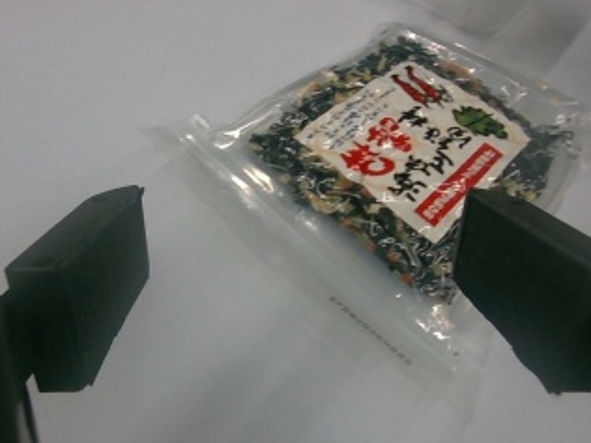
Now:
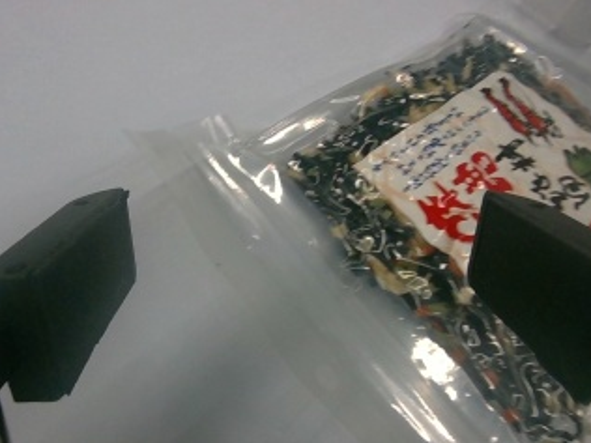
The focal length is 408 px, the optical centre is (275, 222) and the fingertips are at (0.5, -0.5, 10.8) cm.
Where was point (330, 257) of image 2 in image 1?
[281, 196]
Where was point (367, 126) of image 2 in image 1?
[303, 110]
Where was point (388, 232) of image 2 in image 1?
[318, 175]
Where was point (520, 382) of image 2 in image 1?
[413, 257]
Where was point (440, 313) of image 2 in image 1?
[358, 224]
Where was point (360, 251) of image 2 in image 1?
[299, 188]
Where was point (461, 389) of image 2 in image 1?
[374, 267]
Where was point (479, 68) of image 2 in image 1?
[391, 61]
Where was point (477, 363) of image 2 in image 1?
[383, 250]
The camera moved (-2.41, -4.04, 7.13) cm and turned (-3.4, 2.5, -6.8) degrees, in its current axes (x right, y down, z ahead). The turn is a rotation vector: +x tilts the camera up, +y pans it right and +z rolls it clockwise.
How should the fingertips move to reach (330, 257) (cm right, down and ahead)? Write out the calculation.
Match in image 1: (281, 196)
Lens distortion: small
Corrected for the turn = (281, 196) rotated by (3.4, -2.5, 6.8) degrees = (268, 171)
Disparity in y = 171 − 257 = -86 px
Pixels from centre = 171 − 222 = -51 px
Depth = (focal length × move down − pixels from centre × move ahead) ÷ disparity = (408 × (-4.04) − (-51) × 7.13) ÷ (-86) = (-1648.32 − (-363.63)) ÷ (-86) = -1284.69 ÷ (-86) = 14.9 cm
Right of the camera = (x − centre x) × depth ÷ focal length = (330 − 275) × 14.9 ÷ 408 = 2.0 cm
Down from the camera = (y − centre y) × depth ÷ focal length = (257 − 222) × 14.9 ÷ 408 = 1.3 cm
Offset = (right, down, depth) − fingertips = (2.0, 1.3, 14.9) − (0.5, -0.5, 10.8) = (1.5, 1.8, 4.1) cm
Between the fingers? no
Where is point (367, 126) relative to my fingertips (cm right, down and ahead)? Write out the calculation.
Match in image 1: (303, 110)
Lens distortion: small
Corrected for the turn = (303, 110) rotated by (3.4, -2.5, 6.8) degrees = (300, 87)
Disparity in x = 300 − 367 = -67 px
Pixels from centre = 300 − 275 = 25 px
Depth = (focal length × move right − pixels from centre × move ahead) ÷ disparity = (408 × (-2.41) − 25 × 7.13) ÷ (-67) = (-983.28 − 178.25) ÷ (-67) = -1161.53 ÷ (-67) = 17.3 cm
Right of the camera = (x − centre x) × depth ÷ focal length = (367 − 275) × 17.3 ÷ 408 = 3.9 cm
Down from the camera = (y − centre y) × depth ÷ focal length = (126 − 222) × 17.3 ÷ 408 = -4.1 cm
Offset = (right, down, depth) − fingertips = (3.9, -4.1, 17.3) − (0.5, -0.5, 10.8) = (3.4, -3.6, 6.5) cm
Between the fingers? no
